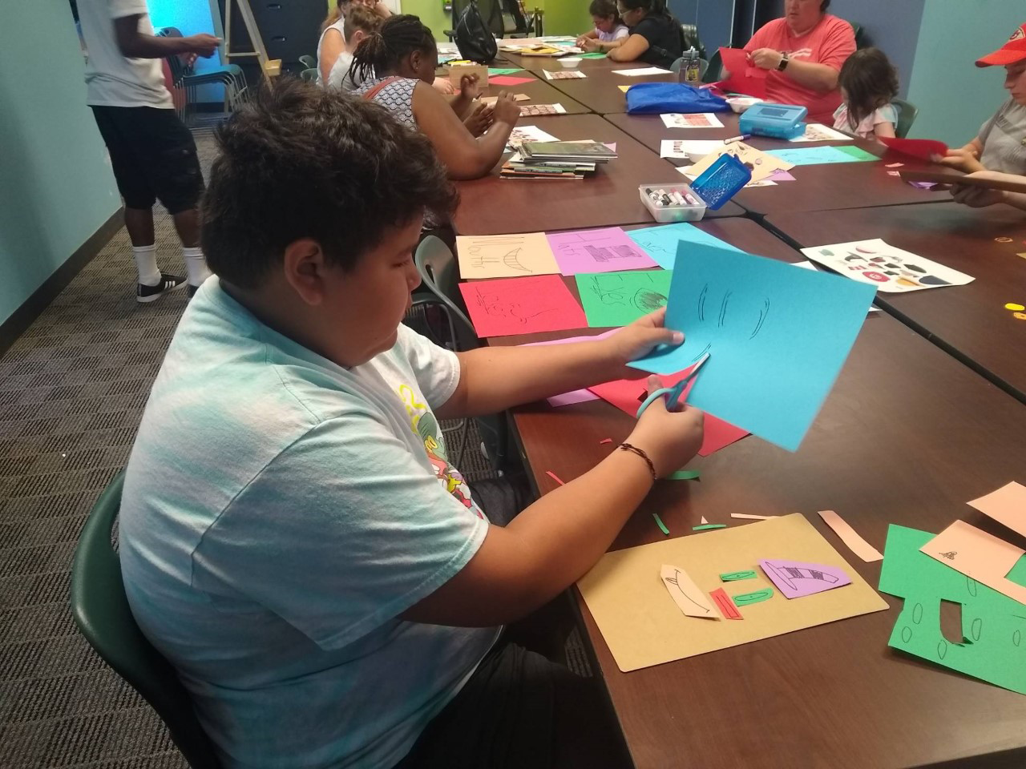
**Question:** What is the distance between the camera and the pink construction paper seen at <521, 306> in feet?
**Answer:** 5

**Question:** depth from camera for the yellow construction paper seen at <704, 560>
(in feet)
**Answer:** 4

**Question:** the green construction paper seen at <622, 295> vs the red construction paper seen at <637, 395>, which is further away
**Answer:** green construction paper

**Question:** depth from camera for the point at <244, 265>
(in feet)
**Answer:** 3

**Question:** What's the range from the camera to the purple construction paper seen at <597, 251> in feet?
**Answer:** 6

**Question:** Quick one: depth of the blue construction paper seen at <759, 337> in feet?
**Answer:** 4

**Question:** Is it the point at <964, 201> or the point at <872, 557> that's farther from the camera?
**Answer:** point at <964, 201>

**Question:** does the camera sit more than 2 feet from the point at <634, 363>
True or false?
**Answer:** True.

